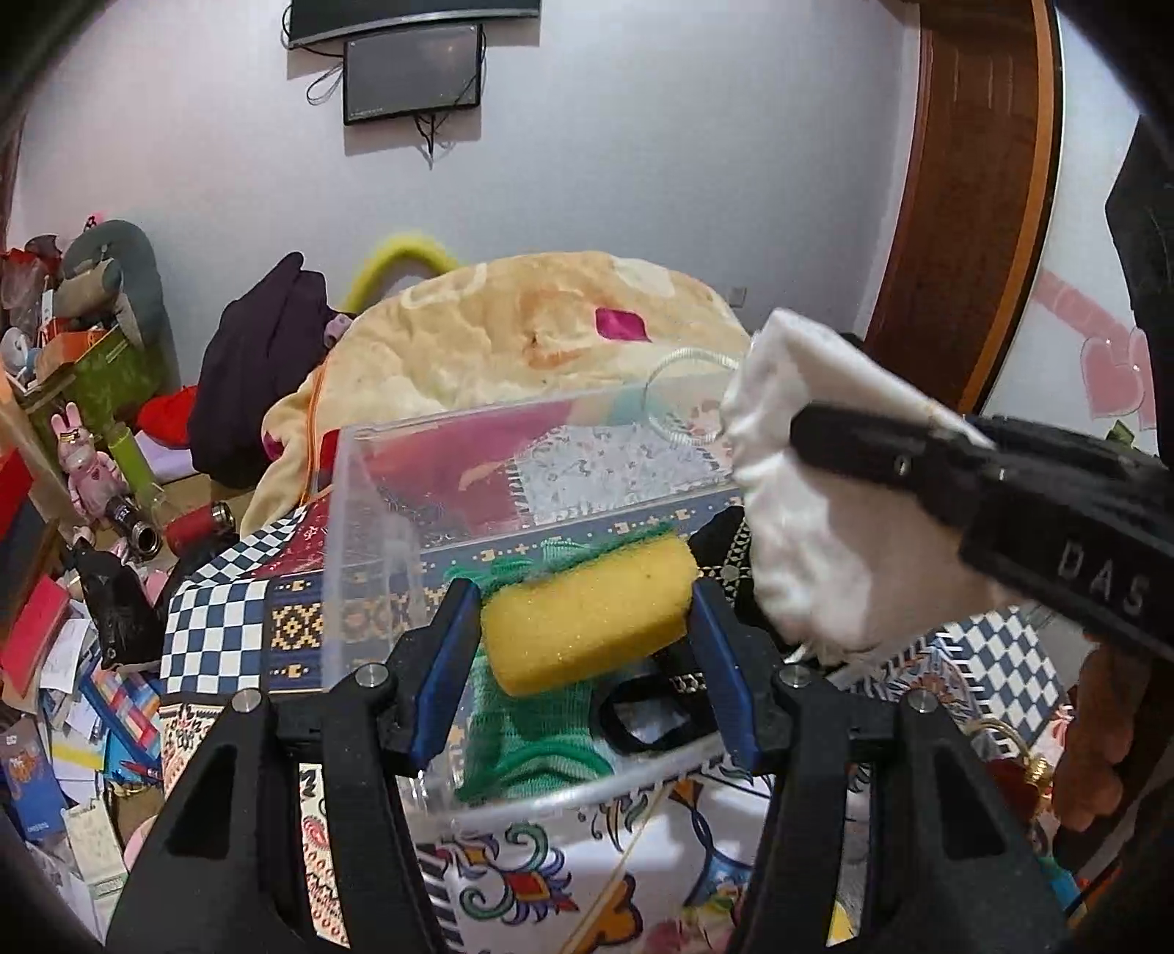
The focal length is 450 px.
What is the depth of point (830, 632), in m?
0.111
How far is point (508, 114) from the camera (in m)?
1.024
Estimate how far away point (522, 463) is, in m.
0.216
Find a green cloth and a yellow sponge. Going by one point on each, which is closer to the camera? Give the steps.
Green cloth: at (527, 746), depth ≈ 13.2 cm
Yellow sponge: at (577, 624), depth ≈ 11.1 cm
Depths: 11.1 < 13.2
Closer to the camera: yellow sponge
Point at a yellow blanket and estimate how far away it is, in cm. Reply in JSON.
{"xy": [527, 326], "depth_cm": 65.6}
